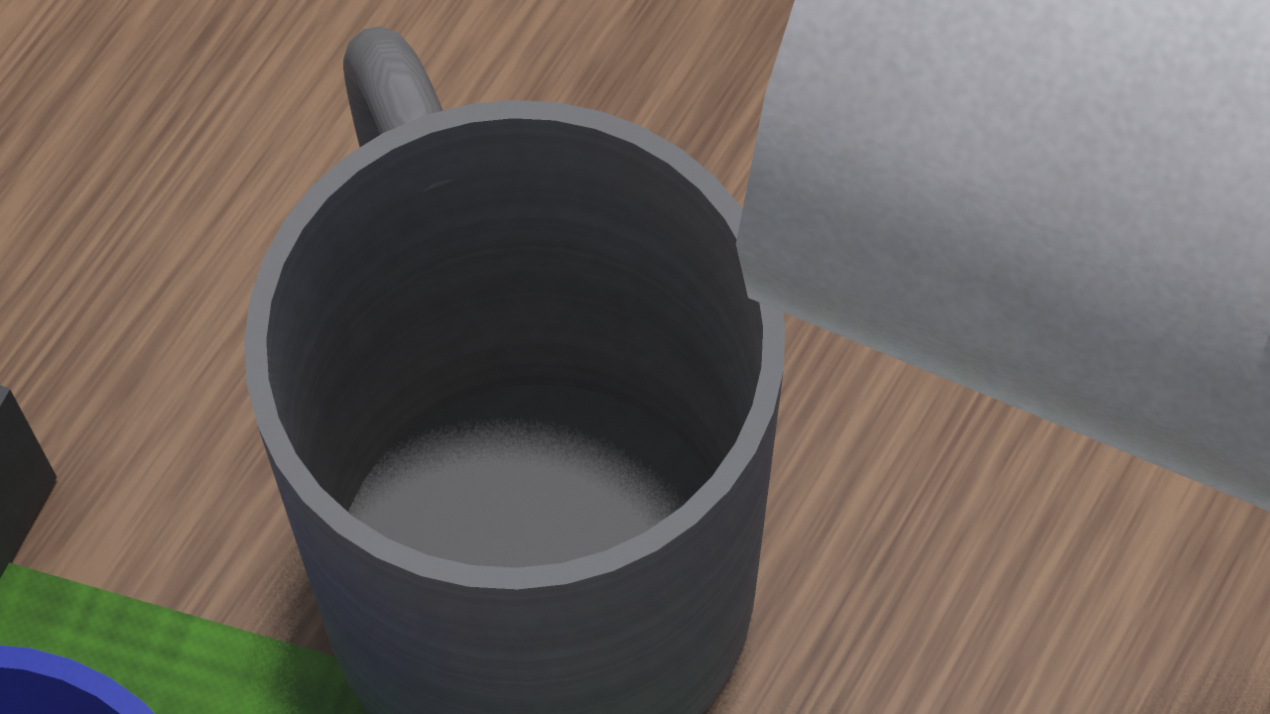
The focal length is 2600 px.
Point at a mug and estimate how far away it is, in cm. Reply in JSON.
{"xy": [516, 405], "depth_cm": 45.0}
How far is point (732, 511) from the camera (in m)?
0.35
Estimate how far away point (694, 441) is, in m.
0.44
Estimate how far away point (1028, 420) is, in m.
0.46
